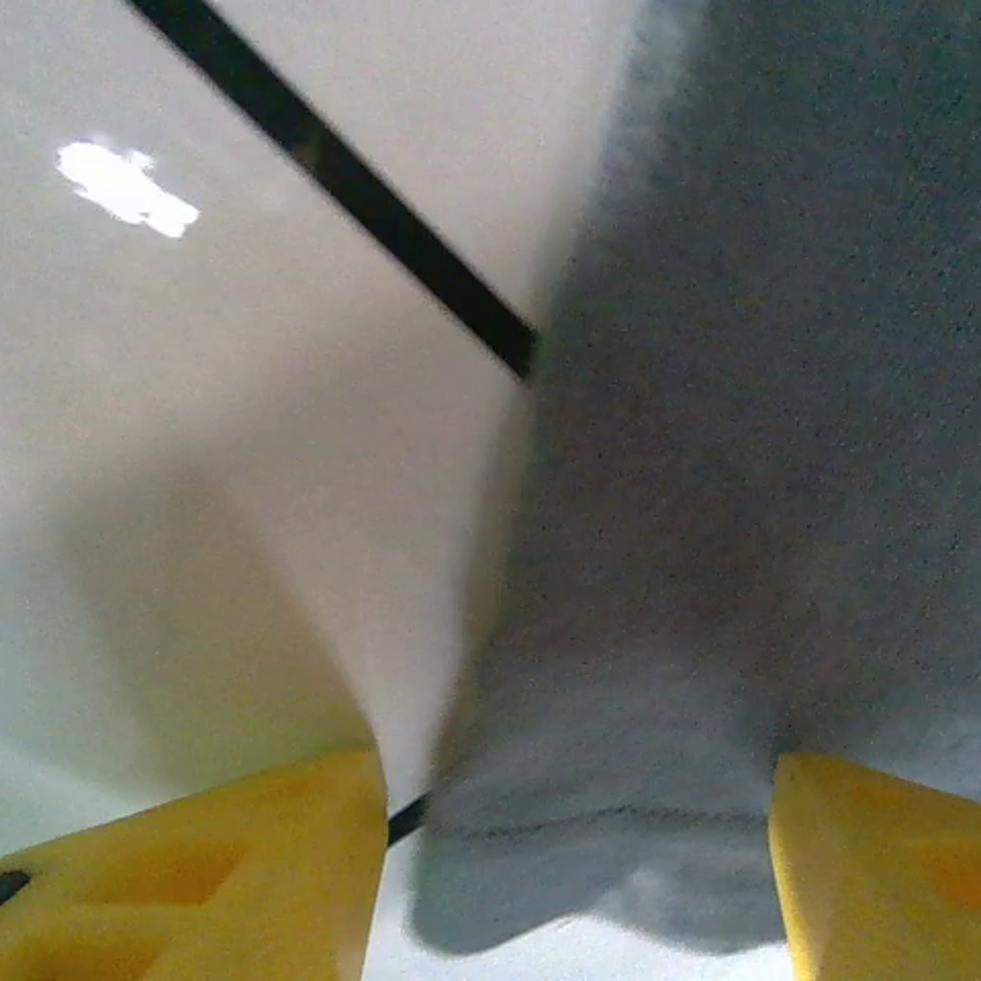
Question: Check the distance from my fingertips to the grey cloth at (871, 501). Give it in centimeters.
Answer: approx 4.6 cm

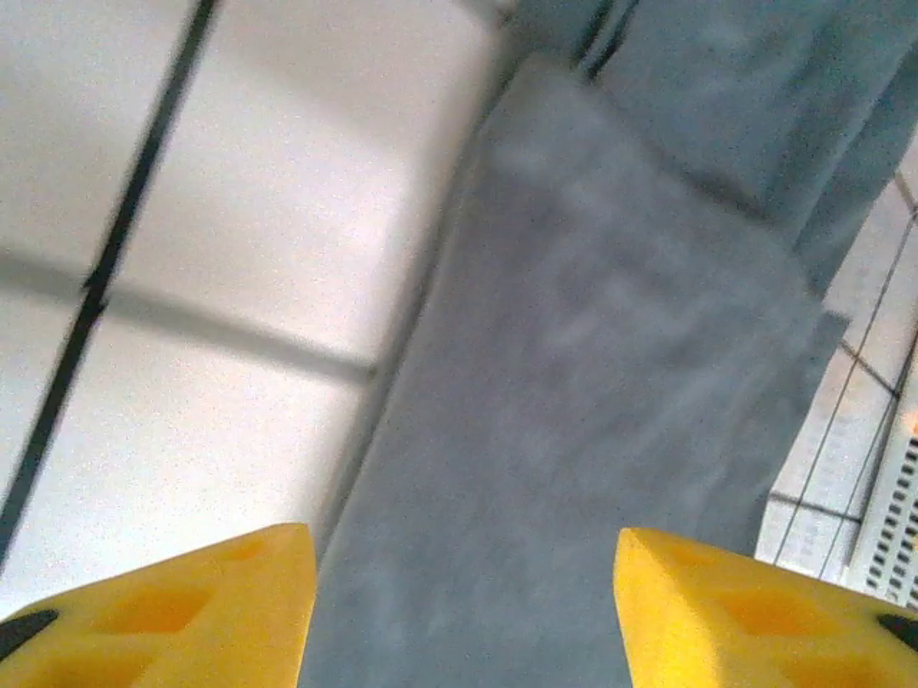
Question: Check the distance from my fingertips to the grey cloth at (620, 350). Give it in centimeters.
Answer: approx 12.2 cm

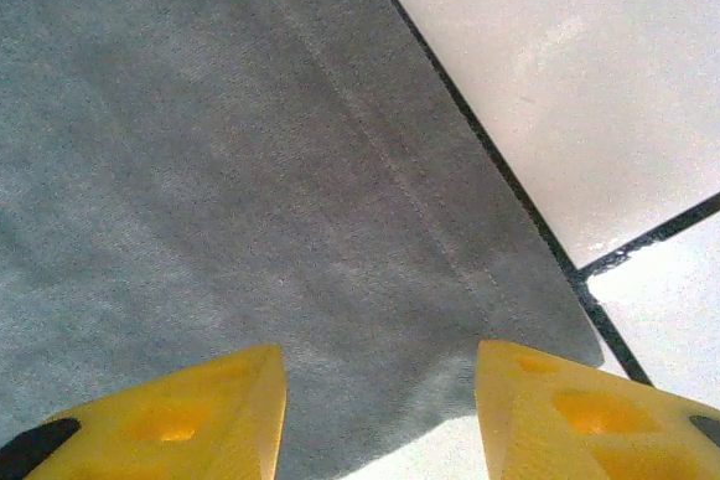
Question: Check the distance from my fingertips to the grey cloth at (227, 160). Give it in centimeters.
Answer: approx 6.4 cm

